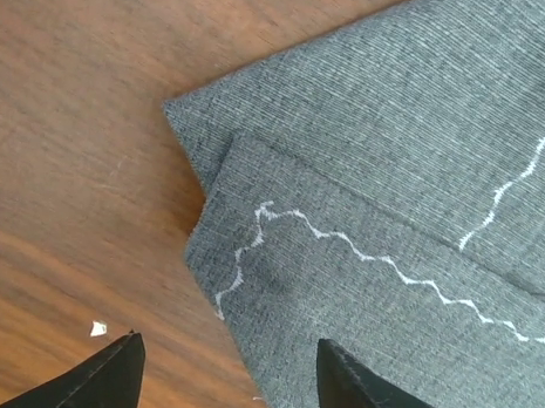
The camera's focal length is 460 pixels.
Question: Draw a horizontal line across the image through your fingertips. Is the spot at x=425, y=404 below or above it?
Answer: below

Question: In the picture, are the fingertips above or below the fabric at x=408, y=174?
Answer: below

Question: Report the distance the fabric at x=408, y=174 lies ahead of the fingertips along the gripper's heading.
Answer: 6.4 centimeters

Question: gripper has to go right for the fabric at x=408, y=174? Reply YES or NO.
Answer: YES

